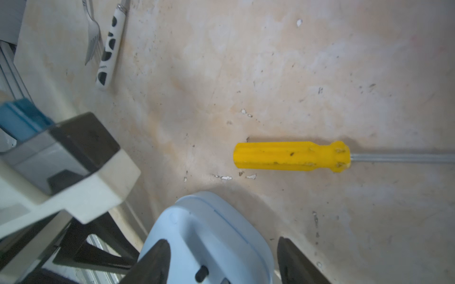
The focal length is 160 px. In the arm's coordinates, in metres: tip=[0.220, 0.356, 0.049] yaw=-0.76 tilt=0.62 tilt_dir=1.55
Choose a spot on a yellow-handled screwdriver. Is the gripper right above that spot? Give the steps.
Yellow-handled screwdriver: at (288, 156)
Spot straight below the gripper: (230, 235)
Error right in the image ≈ 0.034 m
Error up in the image ≈ 0.047 m
Image right, in the arm's axes = (cos(yaw), sin(yaw)) = (cos(-0.76), sin(-0.76)) = (0.725, -0.689)
Image up, in the arm's axes = (-sin(yaw), cos(yaw)) = (0.689, 0.725)
Move = error right × image right + error up × image up = 0.034 × (0.725, -0.689) + 0.047 × (0.689, 0.725) = (0.057, 0.011) m
Target = tip + move = (0.220, 0.356) + (0.057, 0.011) = (0.277, 0.367) m
Length of the move = √(0.057² + 0.011²) = 0.058 m
Lined up (within 0.02 m)? 0.058 ≥ 0.02, so no
